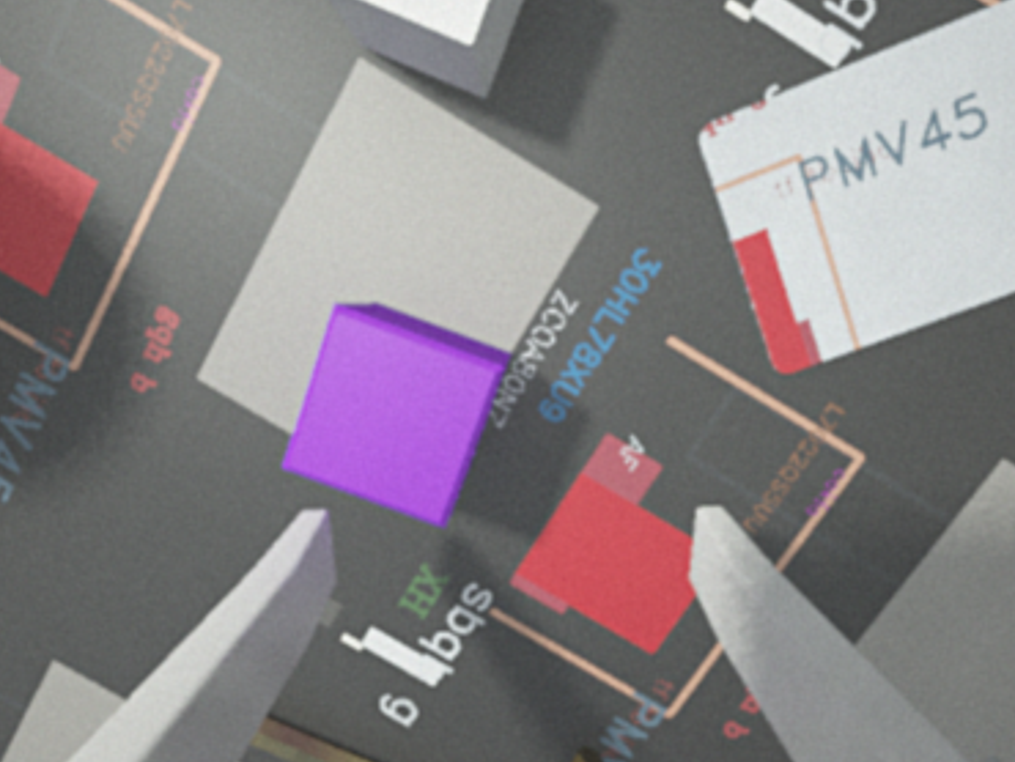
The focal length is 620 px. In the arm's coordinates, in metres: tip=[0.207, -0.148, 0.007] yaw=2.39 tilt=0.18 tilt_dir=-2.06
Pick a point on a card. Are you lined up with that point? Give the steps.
Card: pixel (956, 165)
Where the gripper would land: (518, 491)
Gap right in the picture ≈ 0.087 m
Gap up in the picture ≈ 0.069 m
Picture right, in the arm's axes = (cos(yaw), sin(yaw)) = (cos(2.39), sin(2.39)) = (-0.731, 0.683)
Picture up, in the arm's axes = (-sin(yaw), cos(yaw)) = (-0.683, -0.731)
Move = gap right × picture right + gap up × picture up = 0.087 × (-0.731, 0.683) + 0.069 × (-0.683, -0.731) = (-0.111, 0.009) m
Target = tip + move = (0.207, -0.148) + (-0.111, 0.009) = (0.096, -0.139) m
Distance to move = √((-0.111)² + 0.009²) = 0.111 m
Lined up (within 0.02 m)? 0.111 ≥ 0.02, so no
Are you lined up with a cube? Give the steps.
Cube: pixel (396, 409)
Where the gripper would land: (518, 491)
Gap right in the picture ≈ -0.020 m
Gap up in the picture ≈ 0.025 m
Picture right, in the arm's axes = (cos(yaw), sin(yaw)) = (cos(2.39), sin(2.39)) = (-0.731, 0.683)
Picture up, in the arm's axes = (-sin(yaw), cos(yaw)) = (-0.683, -0.731)
Move = gap right × picture right + gap up × picture up = -0.020 × (-0.731, 0.683) + 0.025 × (-0.683, -0.731) = (-0.002, -0.032) m
Target = tip + move = (0.207, -0.148) + (-0.002, -0.032) = (0.205, -0.180) m
Distance to move = √((-0.002)² + (-0.032)²) = 0.032 m
Lined up (within 0.02 m)? 0.032 ≥ 0.02, so no
